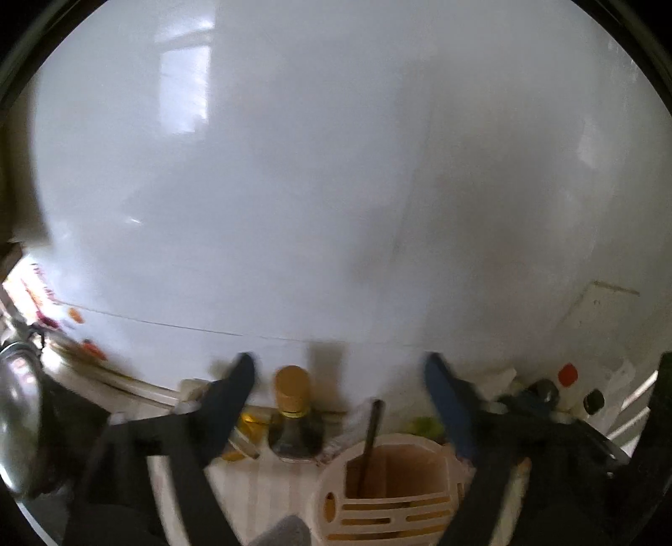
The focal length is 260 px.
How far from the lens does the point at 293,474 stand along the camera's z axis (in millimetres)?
304

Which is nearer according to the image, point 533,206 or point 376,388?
point 533,206

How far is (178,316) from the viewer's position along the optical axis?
0.210 m

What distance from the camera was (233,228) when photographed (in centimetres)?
15.4

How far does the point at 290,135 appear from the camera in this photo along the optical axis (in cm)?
11.9

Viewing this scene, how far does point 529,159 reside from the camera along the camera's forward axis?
12.0 cm

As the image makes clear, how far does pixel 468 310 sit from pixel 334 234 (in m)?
0.142

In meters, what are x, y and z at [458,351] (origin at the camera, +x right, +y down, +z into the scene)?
(0.129, 0.072, 0.252)

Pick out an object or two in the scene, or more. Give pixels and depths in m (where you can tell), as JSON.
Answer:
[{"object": "white tiled wall", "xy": [336, 167], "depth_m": 0.132}, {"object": "gold cap", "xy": [292, 388], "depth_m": 0.193}, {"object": "cream slotted utensil holder", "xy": [390, 491]}, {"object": "counter", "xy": [252, 475], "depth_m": 0.291}]

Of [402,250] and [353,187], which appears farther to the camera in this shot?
[402,250]

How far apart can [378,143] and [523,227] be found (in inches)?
5.03

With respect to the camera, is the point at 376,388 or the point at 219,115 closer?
the point at 219,115

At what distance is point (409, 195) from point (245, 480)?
0.413m

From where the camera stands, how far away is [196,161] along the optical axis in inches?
4.83

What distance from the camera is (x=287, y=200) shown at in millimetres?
144

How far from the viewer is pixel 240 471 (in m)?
0.292

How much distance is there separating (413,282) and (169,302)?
21.2 cm

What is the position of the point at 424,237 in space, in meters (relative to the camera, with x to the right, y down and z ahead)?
(0.057, -0.032, 0.163)
